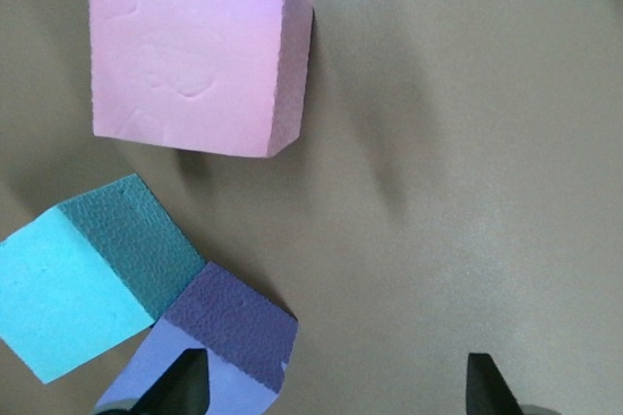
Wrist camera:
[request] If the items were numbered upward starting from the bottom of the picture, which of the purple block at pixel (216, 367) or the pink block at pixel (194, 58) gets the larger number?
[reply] The pink block
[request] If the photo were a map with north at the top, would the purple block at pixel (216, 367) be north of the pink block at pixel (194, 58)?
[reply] No
